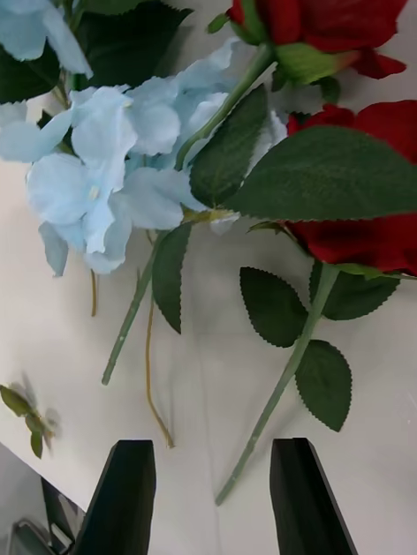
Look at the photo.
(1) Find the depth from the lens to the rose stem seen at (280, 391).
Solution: Its depth is about 0.216 metres.
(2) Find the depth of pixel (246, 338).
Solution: Its depth is about 0.246 metres.
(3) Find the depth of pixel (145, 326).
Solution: Its depth is about 0.313 metres.
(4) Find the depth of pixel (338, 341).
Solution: Its depth is about 0.206 metres.
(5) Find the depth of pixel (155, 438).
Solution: Its depth is about 0.336 metres.
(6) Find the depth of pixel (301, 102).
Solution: Its depth is about 0.192 metres.
